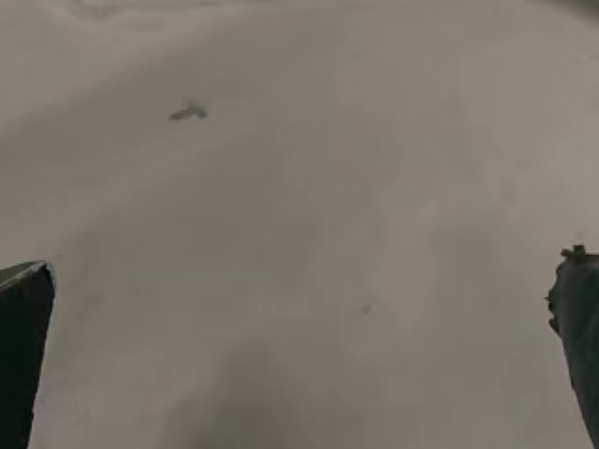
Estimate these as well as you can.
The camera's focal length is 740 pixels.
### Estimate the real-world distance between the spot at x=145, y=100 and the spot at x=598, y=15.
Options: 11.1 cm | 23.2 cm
11.1 cm

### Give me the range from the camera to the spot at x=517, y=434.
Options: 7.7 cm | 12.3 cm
12.3 cm

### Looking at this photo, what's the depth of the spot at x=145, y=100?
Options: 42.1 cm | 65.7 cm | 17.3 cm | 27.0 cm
17.3 cm

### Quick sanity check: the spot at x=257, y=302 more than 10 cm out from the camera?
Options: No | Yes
Yes

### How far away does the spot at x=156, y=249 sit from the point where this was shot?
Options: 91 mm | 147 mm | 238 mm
147 mm

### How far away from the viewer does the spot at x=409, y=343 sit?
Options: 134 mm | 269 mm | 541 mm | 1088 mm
134 mm

